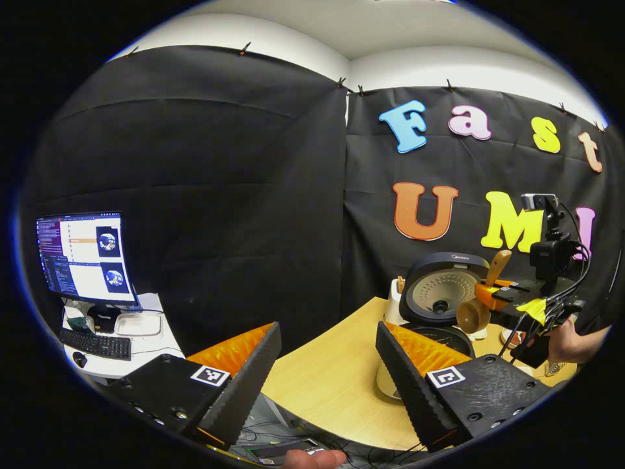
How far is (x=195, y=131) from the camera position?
59.0 cm

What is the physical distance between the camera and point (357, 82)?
3.439 ft

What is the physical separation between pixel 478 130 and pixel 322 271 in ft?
4.00

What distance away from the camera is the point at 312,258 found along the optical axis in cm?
108.5

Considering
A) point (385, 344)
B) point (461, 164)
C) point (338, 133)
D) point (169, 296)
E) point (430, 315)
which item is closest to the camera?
point (385, 344)

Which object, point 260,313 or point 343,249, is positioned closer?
point 260,313

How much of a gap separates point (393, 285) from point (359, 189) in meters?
0.61

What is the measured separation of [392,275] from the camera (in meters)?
1.00

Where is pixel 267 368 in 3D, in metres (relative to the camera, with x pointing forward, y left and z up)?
(0.105, 0.032, -0.096)

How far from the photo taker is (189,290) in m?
0.72

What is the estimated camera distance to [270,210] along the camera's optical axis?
2.946ft

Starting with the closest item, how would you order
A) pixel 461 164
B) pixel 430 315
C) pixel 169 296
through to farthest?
1. pixel 430 315
2. pixel 169 296
3. pixel 461 164

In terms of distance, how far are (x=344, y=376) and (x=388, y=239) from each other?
777mm

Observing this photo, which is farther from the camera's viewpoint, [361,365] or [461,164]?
[461,164]

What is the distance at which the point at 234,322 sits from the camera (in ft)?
2.85

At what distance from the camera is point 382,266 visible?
1.04 m

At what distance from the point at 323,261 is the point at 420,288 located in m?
0.72

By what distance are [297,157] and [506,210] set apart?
104.0cm

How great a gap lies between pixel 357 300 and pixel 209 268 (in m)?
0.84

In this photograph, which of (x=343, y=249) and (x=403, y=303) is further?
(x=343, y=249)

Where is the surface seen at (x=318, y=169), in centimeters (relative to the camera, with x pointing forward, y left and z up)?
(101.1, -2.3, 37.3)

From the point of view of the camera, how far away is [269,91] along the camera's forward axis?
2.327 ft

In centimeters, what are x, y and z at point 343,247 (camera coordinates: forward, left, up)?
(119.5, -17.9, -8.8)
